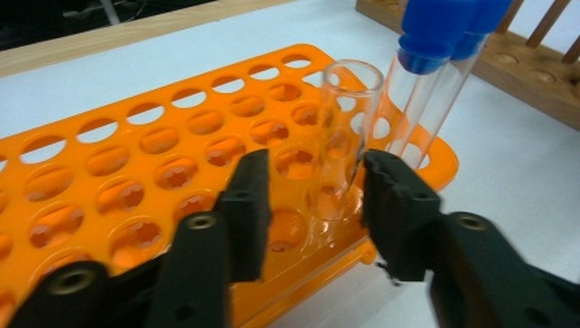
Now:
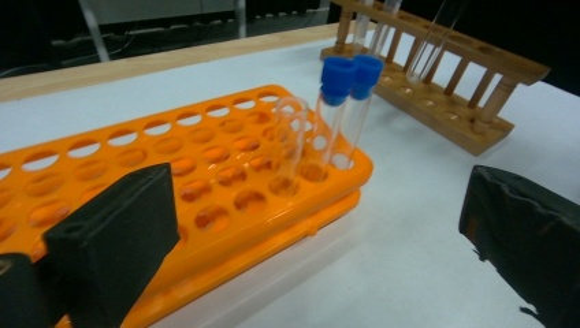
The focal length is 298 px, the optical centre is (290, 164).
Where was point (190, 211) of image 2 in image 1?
hidden
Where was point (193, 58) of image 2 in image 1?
[202, 17]
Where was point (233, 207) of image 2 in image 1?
hidden
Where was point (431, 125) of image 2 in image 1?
[510, 89]
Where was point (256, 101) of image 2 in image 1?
[280, 68]
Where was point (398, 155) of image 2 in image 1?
[470, 132]
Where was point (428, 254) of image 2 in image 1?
hidden
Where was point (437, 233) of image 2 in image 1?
[539, 247]
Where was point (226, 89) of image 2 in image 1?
[241, 54]
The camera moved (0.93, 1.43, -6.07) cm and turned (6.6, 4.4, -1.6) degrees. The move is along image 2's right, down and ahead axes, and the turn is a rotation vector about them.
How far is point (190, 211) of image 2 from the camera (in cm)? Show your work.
Match in image 1: hidden, so can't triangulate
Depth by eye: about 15.7 cm
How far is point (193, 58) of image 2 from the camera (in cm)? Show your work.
Match in image 1: (202, 17)
Lens distortion: small
Corrected for the turn = (202, 17) rotated by (-6.6, -4.4, 1.6) degrees = (185, 52)
Shift in x = 185 - 193 = -8 px, too small to triangulate
Depth by eye: about 43.4 cm
